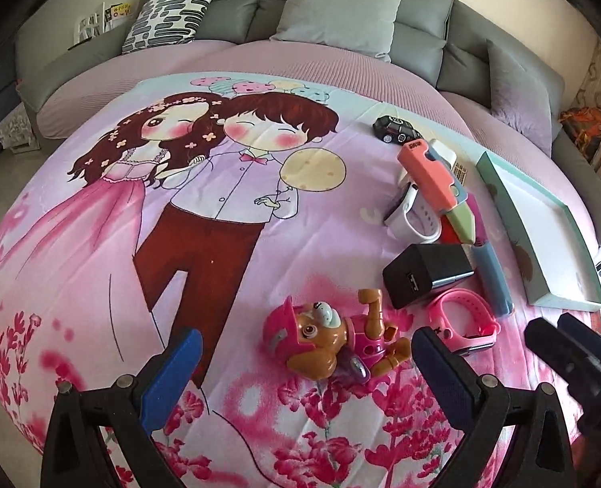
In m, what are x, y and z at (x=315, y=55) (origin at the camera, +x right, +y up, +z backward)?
(0.036, 0.507, -0.515)

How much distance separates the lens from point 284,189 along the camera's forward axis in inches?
7.88

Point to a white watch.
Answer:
(415, 219)

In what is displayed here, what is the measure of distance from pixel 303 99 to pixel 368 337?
1.016 ft

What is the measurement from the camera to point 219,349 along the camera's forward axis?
0.122m

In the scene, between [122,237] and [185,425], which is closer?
[185,425]

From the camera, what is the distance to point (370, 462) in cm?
9.1

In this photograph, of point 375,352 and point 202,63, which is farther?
point 202,63

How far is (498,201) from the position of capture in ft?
0.779

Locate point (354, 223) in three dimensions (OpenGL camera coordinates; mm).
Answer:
(42, 16, -188)

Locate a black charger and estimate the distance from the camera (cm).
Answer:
(427, 273), 12.4 cm

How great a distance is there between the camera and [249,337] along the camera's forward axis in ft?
0.424

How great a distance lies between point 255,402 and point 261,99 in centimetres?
32.8

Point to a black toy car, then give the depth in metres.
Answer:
(395, 129), 0.259 metres

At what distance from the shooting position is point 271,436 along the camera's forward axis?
97 mm

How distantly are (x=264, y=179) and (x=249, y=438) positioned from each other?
189 mm

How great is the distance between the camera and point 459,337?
0.421 ft

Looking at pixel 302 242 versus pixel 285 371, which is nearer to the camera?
pixel 285 371

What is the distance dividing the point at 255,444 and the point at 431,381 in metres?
0.091

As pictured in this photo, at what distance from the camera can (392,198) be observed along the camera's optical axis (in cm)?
21.2

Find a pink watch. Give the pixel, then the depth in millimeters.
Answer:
[464,319], 152 millimeters
